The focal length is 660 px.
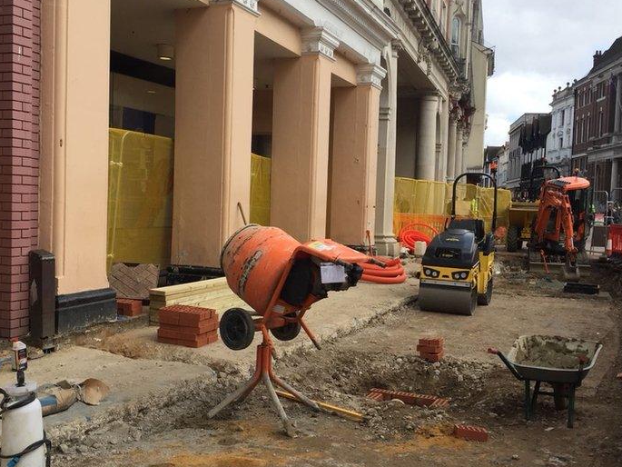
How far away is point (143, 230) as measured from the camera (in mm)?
9049

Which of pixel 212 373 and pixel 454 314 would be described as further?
pixel 454 314

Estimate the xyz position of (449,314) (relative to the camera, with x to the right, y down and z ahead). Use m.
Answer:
(2.32, 1.36, 10.97)

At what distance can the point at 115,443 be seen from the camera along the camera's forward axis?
4.50m

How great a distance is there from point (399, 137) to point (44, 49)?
23.1 m

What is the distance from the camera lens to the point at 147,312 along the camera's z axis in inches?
308

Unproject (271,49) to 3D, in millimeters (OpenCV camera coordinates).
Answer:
(-711, -3269, 11650)

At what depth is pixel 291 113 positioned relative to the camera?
12.4 m

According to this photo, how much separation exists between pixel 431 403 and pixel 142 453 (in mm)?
2706

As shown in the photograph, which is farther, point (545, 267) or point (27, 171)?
point (545, 267)

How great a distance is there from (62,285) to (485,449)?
161 inches

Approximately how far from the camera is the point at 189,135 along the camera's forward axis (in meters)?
9.22

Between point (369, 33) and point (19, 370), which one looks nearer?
point (19, 370)

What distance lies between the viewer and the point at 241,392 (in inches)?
202

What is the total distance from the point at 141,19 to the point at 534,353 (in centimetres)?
753

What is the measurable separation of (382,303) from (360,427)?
5747 millimetres

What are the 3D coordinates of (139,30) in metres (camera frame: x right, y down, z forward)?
(-2.85, -3.37, 10.88)

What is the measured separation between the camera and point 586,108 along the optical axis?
7026 cm

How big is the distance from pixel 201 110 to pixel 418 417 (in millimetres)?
5452

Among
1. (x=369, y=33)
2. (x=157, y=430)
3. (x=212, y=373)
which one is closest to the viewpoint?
(x=157, y=430)

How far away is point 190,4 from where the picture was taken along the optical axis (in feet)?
29.8

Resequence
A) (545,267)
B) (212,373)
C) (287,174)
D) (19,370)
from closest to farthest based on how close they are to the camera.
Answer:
(19,370) < (212,373) < (287,174) < (545,267)

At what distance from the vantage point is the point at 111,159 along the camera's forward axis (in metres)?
8.11
